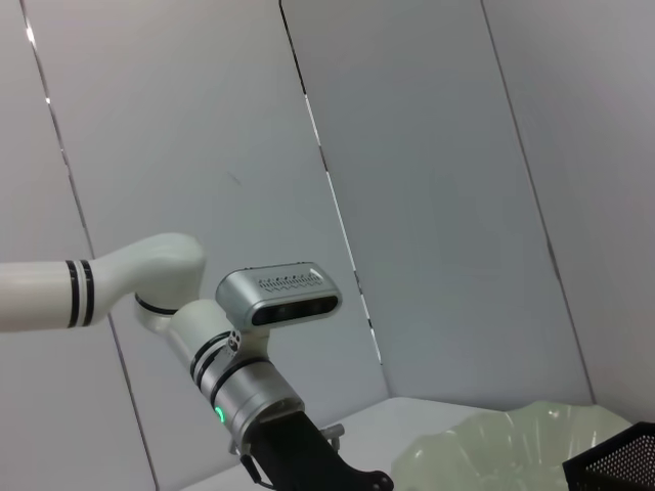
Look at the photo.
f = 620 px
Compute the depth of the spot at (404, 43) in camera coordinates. 84.2 cm.
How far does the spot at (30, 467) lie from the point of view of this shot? 80.4 cm.
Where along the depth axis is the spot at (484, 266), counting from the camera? 81.2 cm.
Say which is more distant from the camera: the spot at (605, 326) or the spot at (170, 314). The spot at (605, 326).
